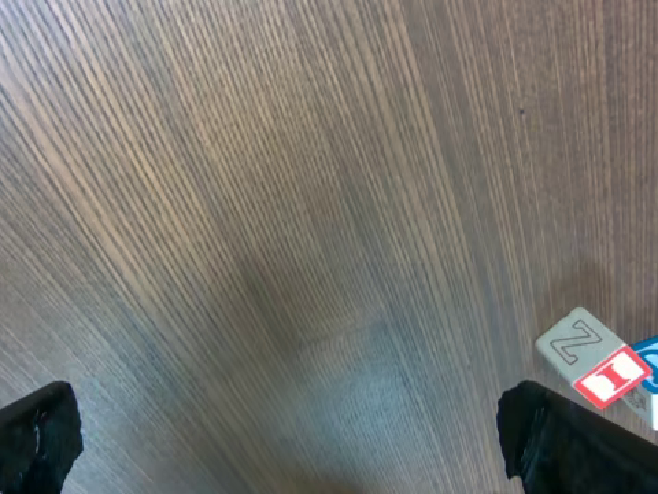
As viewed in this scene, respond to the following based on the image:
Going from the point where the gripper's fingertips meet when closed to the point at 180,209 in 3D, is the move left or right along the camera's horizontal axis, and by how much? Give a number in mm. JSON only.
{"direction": "left", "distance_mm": 49}

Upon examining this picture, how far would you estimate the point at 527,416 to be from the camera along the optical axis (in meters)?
0.092

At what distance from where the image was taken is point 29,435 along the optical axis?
0.074 meters

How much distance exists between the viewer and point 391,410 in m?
0.240

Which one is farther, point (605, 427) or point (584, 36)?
point (584, 36)

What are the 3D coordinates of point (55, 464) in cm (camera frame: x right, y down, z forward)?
(-5.4, 4.3, 8.3)

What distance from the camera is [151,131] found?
15.2 centimetres

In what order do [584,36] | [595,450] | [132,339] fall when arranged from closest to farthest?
[595,450], [584,36], [132,339]

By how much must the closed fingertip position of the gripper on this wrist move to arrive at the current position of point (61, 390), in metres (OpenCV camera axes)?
(-0.046, -0.005, -0.010)

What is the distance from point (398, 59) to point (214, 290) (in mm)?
114

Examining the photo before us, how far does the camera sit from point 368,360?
220 millimetres

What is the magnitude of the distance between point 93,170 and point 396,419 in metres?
0.193

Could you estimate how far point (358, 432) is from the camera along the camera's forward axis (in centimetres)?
24.4

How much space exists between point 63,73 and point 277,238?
9.4 cm

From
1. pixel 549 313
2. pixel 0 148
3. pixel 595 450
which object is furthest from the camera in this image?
pixel 549 313

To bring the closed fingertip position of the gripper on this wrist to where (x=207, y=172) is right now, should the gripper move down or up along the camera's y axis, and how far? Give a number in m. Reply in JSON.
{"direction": "up", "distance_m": 0.062}

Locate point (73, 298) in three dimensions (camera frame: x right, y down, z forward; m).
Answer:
(-0.105, 0.021, 0.175)

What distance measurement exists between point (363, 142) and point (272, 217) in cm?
4.6

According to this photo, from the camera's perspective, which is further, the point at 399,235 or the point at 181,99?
the point at 399,235

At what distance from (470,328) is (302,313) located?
0.085 metres

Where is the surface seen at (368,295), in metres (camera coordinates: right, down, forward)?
(0.017, 0.022, 0.202)

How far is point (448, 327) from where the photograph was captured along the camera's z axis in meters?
0.219

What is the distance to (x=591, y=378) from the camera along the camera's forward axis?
0.210 metres

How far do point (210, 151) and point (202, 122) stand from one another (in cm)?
1.1

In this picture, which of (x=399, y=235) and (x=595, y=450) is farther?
(x=399, y=235)

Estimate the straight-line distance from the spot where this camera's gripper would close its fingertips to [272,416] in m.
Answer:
0.143

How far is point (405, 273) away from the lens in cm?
20.0
